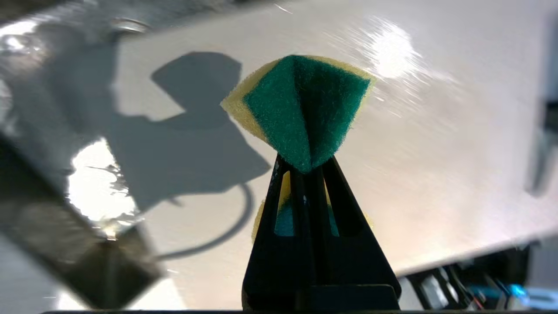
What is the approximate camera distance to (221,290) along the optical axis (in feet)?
1.263

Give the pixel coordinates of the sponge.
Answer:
(305, 105)

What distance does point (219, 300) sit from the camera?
1.290ft

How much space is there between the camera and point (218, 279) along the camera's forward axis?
0.377m

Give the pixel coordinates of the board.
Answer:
[436, 152]
